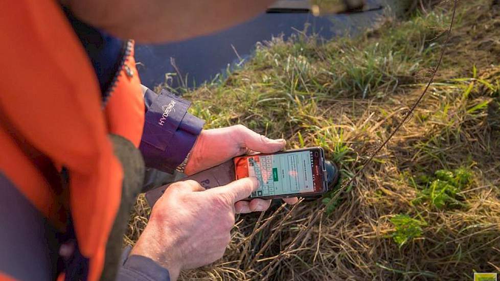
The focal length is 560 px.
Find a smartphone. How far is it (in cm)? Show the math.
Location: (285, 172)
Edge pixels: (235, 171), (326, 173)
Apparent size = sqrt((326 - 235)**2 + (173 - 171)**2) = 91 px
Real size ~ 14.0 cm
Depth = focal length * real size / apparent size = 560 * 14.0 / 91 = 86.2 cm
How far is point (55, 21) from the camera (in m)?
0.452
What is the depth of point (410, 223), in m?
0.893
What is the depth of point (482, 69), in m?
1.033
